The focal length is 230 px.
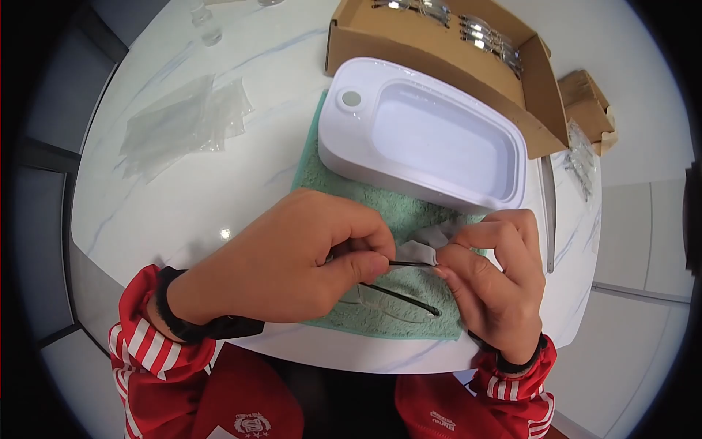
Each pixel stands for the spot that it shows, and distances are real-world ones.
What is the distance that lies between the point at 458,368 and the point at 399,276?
188mm

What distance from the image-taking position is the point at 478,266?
0.13 metres

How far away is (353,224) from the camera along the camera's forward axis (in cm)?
13.7

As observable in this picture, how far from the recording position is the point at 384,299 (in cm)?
23.4

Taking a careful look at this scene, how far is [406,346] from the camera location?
239 mm

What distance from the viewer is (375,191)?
0.756 ft

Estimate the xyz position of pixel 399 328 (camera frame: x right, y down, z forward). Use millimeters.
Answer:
(47, 125, 236)

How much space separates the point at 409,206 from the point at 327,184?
0.09m

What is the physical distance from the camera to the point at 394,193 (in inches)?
9.18

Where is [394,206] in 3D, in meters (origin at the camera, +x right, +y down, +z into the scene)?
(0.038, -0.014, 0.234)

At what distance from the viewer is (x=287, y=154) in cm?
21.7

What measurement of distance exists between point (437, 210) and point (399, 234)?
5.3cm

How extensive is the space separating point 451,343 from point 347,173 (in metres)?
0.25

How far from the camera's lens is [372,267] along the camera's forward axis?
15.3 centimetres

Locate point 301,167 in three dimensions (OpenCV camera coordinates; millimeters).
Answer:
(-58, -53, 219)

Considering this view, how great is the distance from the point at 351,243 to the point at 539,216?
0.33m

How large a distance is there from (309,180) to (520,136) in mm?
234

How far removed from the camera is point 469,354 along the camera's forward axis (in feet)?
0.84
